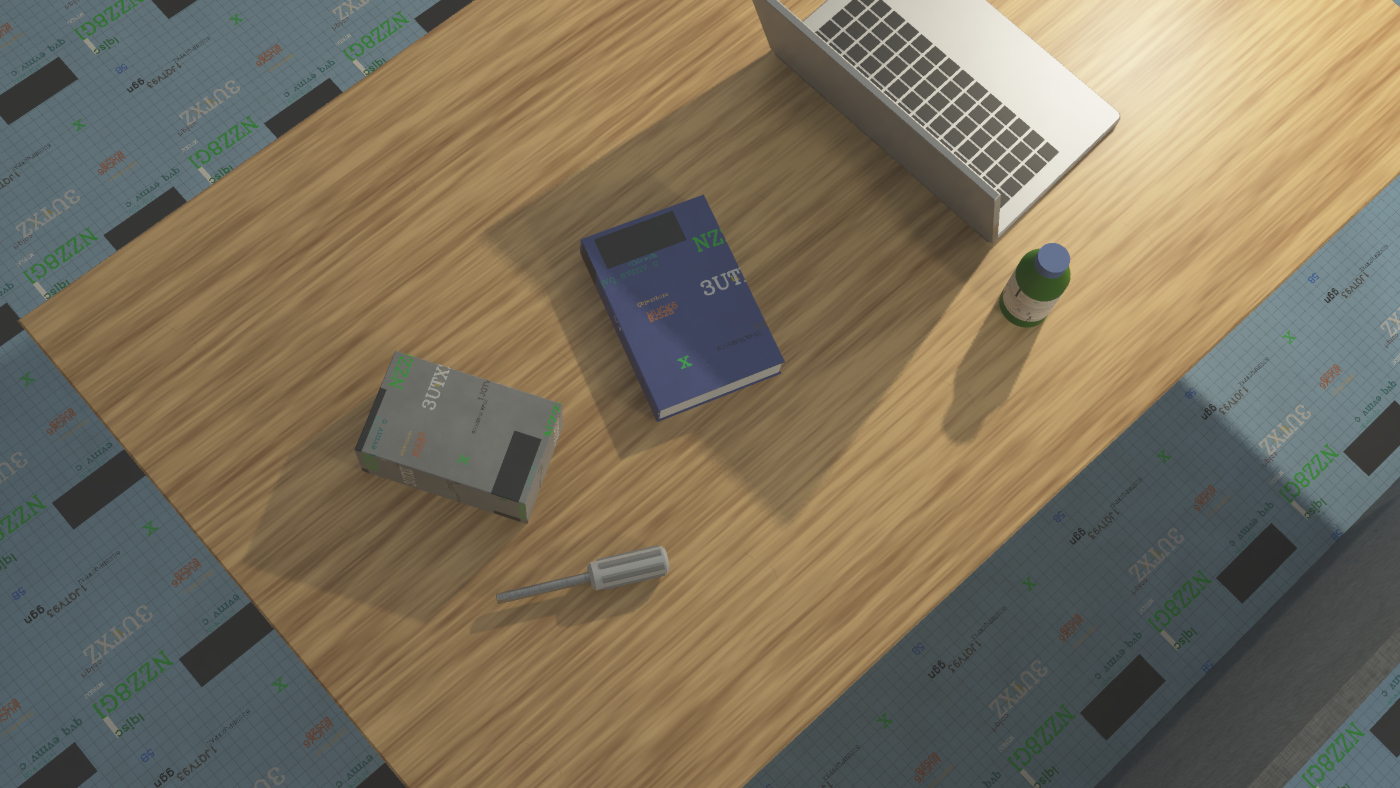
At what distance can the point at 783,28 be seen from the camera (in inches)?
60.25

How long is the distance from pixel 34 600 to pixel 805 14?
1.18 metres

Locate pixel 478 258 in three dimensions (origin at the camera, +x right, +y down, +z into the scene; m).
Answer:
(-0.212, -0.130, 1.580)

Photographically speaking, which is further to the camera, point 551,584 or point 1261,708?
point 1261,708

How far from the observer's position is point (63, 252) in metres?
2.20

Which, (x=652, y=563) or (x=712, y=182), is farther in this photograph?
(x=712, y=182)

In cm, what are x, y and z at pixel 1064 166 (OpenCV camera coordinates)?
(36.4, -22.7, 164.7)

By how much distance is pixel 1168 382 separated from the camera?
1.59 m

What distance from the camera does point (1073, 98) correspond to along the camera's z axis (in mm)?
1676

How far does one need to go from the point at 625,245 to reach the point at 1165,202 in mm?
548

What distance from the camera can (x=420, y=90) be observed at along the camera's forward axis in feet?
5.38

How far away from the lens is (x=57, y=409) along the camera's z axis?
2.13 metres

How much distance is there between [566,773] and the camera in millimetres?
1418

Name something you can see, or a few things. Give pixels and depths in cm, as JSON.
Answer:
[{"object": "box", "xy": [460, 437], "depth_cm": 145.0}, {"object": "bottle", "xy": [1036, 285], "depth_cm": 152.2}]

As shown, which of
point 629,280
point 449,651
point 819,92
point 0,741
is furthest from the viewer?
point 0,741

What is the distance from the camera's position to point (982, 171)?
1639 mm

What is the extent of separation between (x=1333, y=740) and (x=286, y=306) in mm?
1413

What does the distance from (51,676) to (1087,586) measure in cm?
130.4
